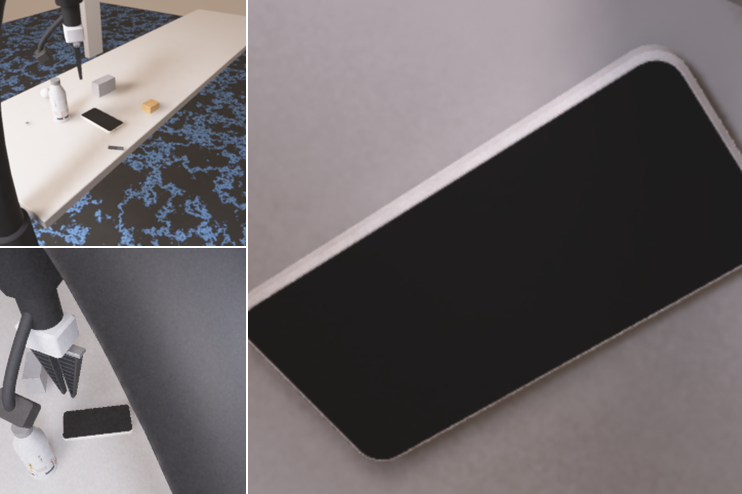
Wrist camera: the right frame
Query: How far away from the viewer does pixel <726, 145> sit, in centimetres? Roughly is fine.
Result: About 24 centimetres
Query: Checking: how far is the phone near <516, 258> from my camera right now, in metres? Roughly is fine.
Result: About 0.26 metres
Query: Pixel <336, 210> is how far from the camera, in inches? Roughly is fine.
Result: About 10 inches
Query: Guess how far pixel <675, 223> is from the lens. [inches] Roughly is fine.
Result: About 10 inches
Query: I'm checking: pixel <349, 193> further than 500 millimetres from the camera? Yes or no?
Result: No
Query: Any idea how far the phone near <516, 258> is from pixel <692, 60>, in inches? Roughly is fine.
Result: About 3 inches
